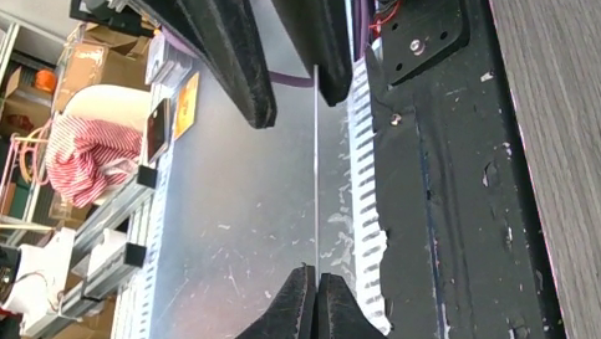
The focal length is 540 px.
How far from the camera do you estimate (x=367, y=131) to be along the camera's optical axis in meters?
0.407

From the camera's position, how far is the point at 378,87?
16.17 inches

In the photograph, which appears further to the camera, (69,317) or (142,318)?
(69,317)

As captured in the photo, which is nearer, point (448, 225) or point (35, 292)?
point (448, 225)

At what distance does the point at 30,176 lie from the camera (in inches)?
139.89

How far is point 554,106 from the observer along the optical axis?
0.946 feet

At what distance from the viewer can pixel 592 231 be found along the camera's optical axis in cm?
24.6

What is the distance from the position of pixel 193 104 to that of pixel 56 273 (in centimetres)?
38.7

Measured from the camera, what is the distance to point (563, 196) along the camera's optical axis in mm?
264

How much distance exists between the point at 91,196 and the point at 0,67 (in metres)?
2.721

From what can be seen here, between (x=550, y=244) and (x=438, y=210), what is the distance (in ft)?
0.255

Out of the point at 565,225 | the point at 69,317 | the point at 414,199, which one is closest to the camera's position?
the point at 565,225

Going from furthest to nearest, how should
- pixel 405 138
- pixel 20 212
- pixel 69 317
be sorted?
pixel 20 212
pixel 69 317
pixel 405 138

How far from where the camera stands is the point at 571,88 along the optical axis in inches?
11.13

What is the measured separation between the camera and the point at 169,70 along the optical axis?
775 mm

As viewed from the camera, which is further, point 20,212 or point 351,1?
point 20,212

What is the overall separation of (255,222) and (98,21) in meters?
1.422

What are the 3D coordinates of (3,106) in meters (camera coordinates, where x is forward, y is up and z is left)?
(3.723, 0.415, 1.978)

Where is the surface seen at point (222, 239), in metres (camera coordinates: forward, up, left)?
(0.536, -0.070, 0.077)

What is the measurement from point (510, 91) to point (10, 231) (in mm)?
3775

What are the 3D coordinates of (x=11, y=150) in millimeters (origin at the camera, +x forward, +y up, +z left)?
(3566, 113, 1853)

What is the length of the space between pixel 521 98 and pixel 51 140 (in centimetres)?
155.9

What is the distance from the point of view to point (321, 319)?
10.0cm
